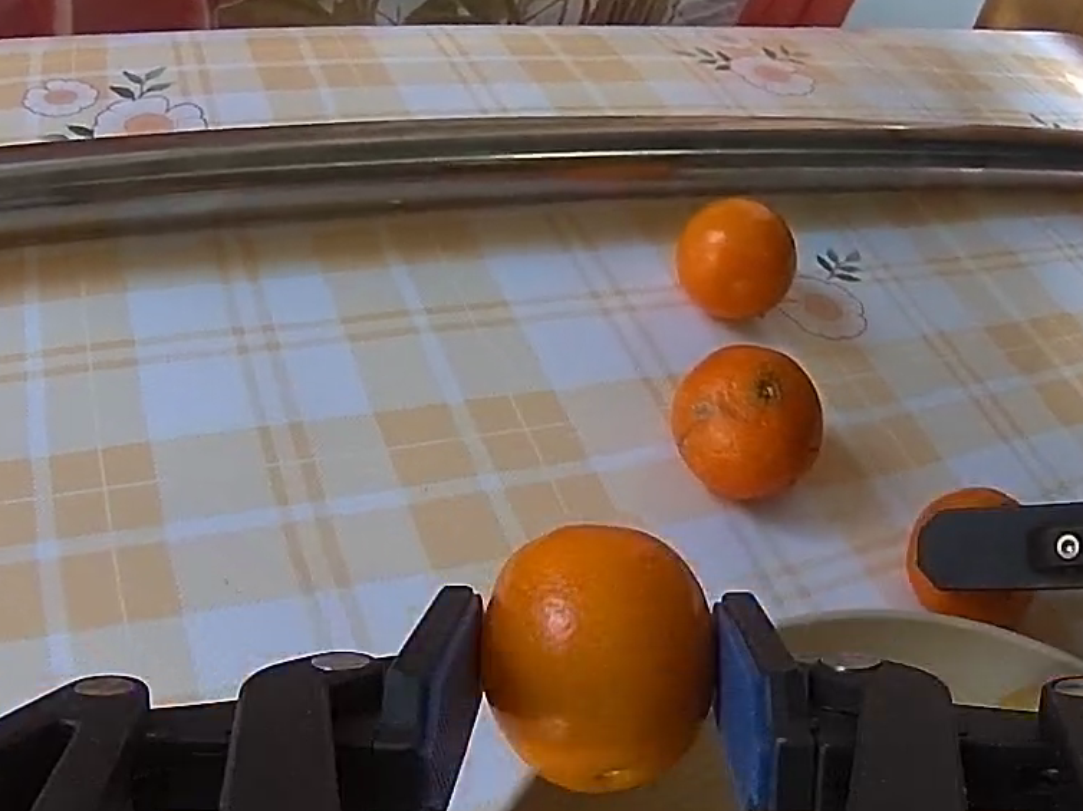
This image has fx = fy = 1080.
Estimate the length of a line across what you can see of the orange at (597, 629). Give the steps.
Physical size ~ 3.6 cm
Endpoints: (597, 526), (597, 791)
Size in pixels = 791 - 526 = 265 px
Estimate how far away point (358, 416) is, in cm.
26.3
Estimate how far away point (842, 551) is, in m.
0.268
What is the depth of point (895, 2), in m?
0.969
